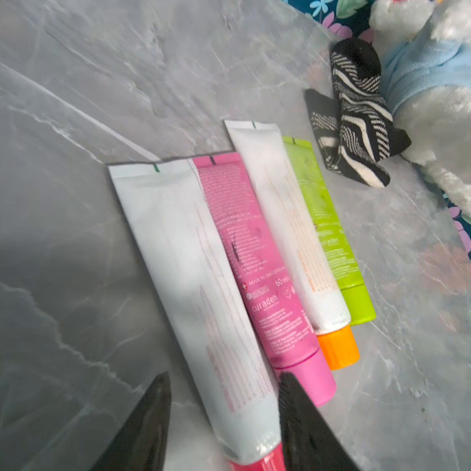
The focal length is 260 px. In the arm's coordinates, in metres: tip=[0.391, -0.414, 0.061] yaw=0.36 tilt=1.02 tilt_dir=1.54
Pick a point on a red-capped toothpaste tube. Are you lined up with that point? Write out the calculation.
Red-capped toothpaste tube: pixel (191, 265)
Going straight down, the gripper lands at: (197, 382)
Error right in the picture ≈ -0.008 m
Error up in the picture ≈ 0.049 m
Picture right, in the arm's axes = (cos(yaw), sin(yaw)) = (cos(0.36), sin(0.36)) = (0.936, 0.352)
Picture up, in the arm's axes = (-sin(yaw), cos(yaw)) = (-0.352, 0.936)
Move = error right × picture right + error up × picture up = -0.008 × (0.936, 0.352) + 0.049 × (-0.352, 0.936) = (-0.025, 0.043) m
Goal = tip + move = (0.391, -0.414) + (-0.025, 0.043) = (0.366, -0.371) m
Length of the move = √((-0.025)² + 0.043²) = 0.050 m
Lined up (within 0.02 m)? 0.050 ≥ 0.02, so no
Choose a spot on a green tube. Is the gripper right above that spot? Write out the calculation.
Green tube: pixel (322, 220)
Going straight down, the gripper lands at: (197, 382)
Error right in the picture ≈ 0.090 m
Error up in the picture ≈ 0.098 m
Picture right, in the arm's axes = (cos(yaw), sin(yaw)) = (cos(0.36), sin(0.36)) = (0.936, 0.352)
Picture up, in the arm's axes = (-sin(yaw), cos(yaw)) = (-0.352, 0.936)
Move = error right × picture right + error up × picture up = 0.090 × (0.936, 0.352) + 0.098 × (-0.352, 0.936) = (0.050, 0.123) m
Goal = tip + move = (0.391, -0.414) + (0.050, 0.123) = (0.441, -0.291) m
Length of the move = √(0.050² + 0.123²) = 0.133 m
Lined up (within 0.02 m)? 0.133 ≥ 0.02, so no
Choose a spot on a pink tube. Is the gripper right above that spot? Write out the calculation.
Pink tube: pixel (244, 252)
Going straight down, the gripper lands at: (197, 382)
Error right in the picture ≈ 0.024 m
Error up in the picture ≈ 0.061 m
Picture right, in the arm's axes = (cos(yaw), sin(yaw)) = (cos(0.36), sin(0.36)) = (0.936, 0.352)
Picture up, in the arm's axes = (-sin(yaw), cos(yaw)) = (-0.352, 0.936)
Move = error right × picture right + error up × picture up = 0.024 × (0.936, 0.352) + 0.061 × (-0.352, 0.936) = (0.001, 0.066) m
Goal = tip + move = (0.391, -0.414) + (0.001, 0.066) = (0.392, -0.348) m
Length of the move = √(0.001² + 0.066²) = 0.066 m
Lined up (within 0.02 m)? 0.066 ≥ 0.02, so no
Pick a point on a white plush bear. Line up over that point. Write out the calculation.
White plush bear: pixel (456, 122)
Going straight down, the gripper lands at: (197, 382)
Error right in the picture ≈ 0.255 m
Error up in the picture ≈ 0.228 m
Picture right, in the arm's axes = (cos(yaw), sin(yaw)) = (cos(0.36), sin(0.36)) = (0.936, 0.352)
Picture up, in the arm's axes = (-sin(yaw), cos(yaw)) = (-0.352, 0.936)
Move = error right × picture right + error up × picture up = 0.255 × (0.936, 0.352) + 0.228 × (-0.352, 0.936) = (0.158, 0.303) m
Goal = tip + move = (0.391, -0.414) + (0.158, 0.303) = (0.549, -0.111) m
Length of the move = √(0.158² + 0.303²) = 0.342 m
Already lined up (within 0.02 m)? 0.342 ≥ 0.02, so no
